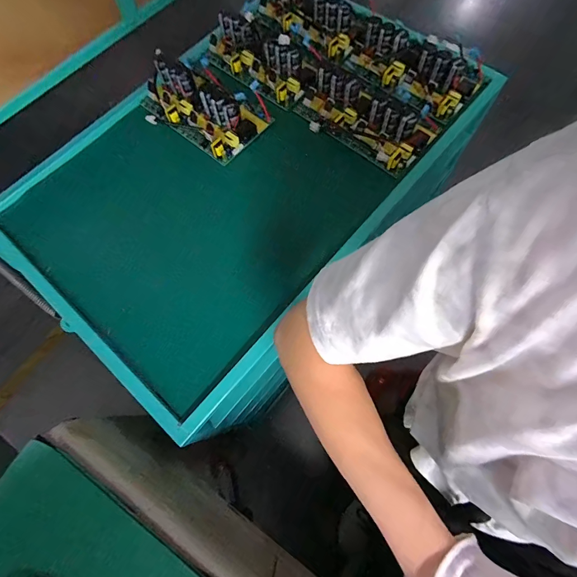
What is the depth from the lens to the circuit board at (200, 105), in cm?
61.6
